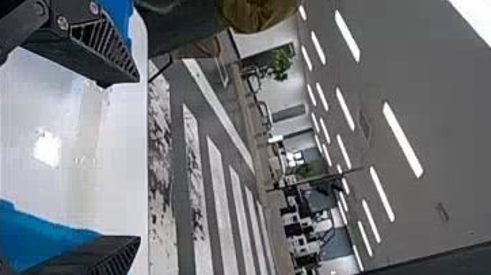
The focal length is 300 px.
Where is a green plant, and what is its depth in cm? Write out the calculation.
Pixel: (274, 71)
Endpoints: (273, 76), (283, 50)
Apparent size = sqrt((283 - 273)^2 + (76 - 50)^2) = 28 px
Actual size ≈ 76.3 cm
Distance = focal length * actual size / apparent size = 300 * 76.3 / 28 = 817.5 cm
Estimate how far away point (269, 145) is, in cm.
841.6
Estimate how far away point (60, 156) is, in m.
0.428
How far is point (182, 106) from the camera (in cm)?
342.0
